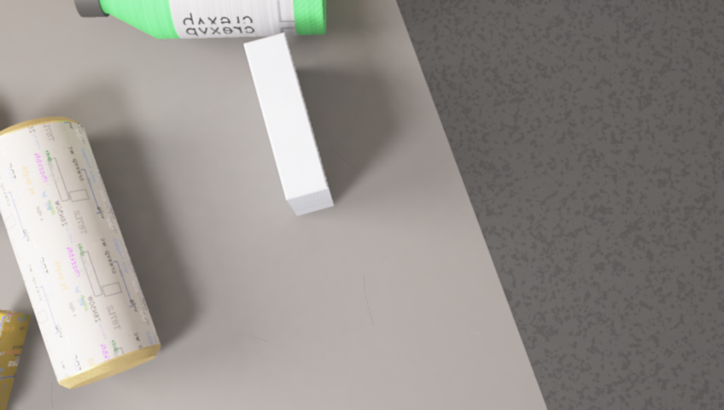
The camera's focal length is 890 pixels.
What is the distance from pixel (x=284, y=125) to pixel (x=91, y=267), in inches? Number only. 5
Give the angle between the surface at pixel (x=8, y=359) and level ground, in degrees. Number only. 90
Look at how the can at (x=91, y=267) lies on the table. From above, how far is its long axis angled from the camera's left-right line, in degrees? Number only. 69
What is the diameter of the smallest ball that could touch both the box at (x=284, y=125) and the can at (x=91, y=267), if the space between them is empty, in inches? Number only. 4
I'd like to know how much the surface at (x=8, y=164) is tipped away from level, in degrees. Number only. 18
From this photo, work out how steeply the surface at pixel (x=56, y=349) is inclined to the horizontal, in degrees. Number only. 40
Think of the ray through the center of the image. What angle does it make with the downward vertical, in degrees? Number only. 8
